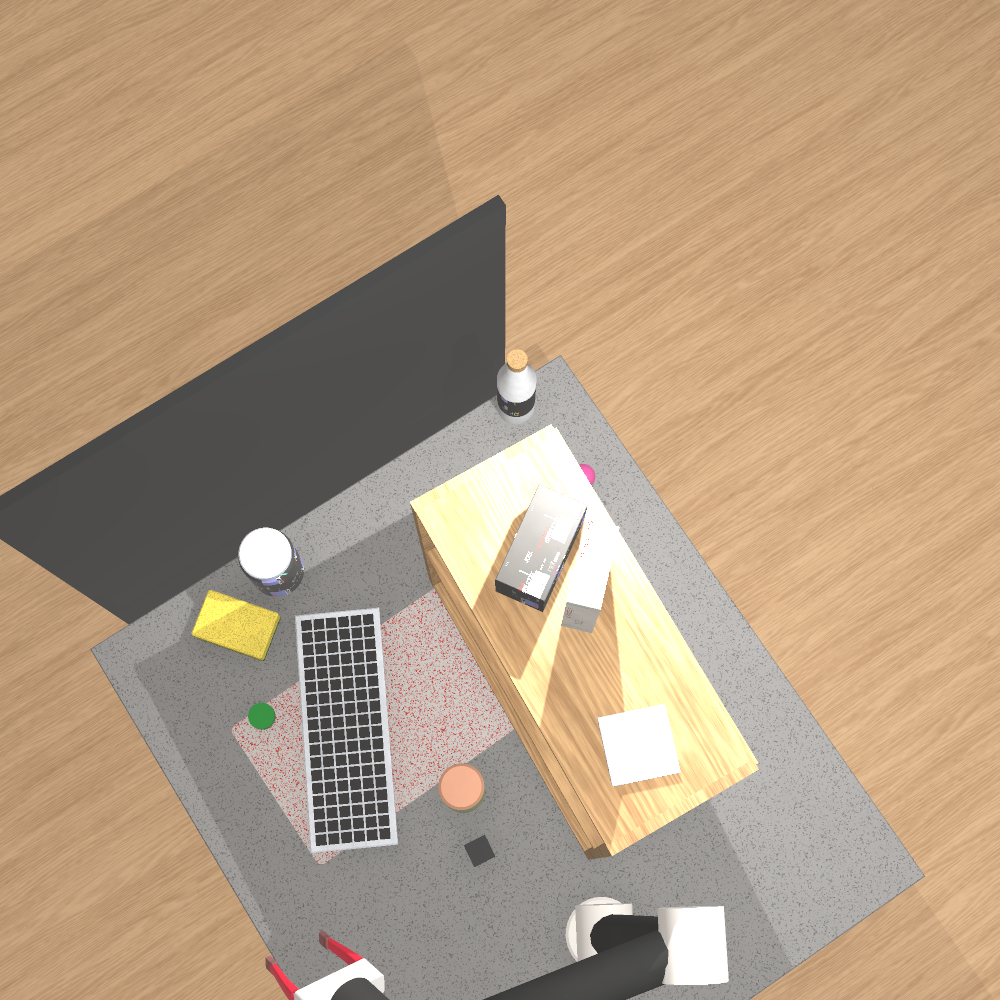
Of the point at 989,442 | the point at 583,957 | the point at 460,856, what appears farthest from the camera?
the point at 989,442

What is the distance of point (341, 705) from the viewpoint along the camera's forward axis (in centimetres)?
231.3

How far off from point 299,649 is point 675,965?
80.4 centimetres

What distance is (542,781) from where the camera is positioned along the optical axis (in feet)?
7.555

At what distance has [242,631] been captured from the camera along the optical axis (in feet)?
7.629

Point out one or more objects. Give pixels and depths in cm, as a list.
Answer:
- block [479,851]: 224.4 cm
- tile [638,745]: 179.7 cm

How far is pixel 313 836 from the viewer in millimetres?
2270

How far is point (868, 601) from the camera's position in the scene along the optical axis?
121.53 inches

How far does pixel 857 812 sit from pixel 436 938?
2.150ft

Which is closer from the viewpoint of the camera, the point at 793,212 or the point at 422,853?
the point at 422,853

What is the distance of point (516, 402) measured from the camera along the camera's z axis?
2.323 meters

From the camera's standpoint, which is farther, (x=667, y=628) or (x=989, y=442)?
(x=989, y=442)

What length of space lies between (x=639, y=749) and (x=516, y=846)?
55.2cm

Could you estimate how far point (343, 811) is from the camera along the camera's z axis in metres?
2.276

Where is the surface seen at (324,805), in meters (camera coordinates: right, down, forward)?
(-0.262, 0.456, 2.281)

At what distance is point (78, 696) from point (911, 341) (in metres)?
1.863

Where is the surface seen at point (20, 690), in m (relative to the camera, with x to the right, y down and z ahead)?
(-0.956, 0.380, 3.048)

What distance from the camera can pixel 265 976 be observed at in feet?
9.571
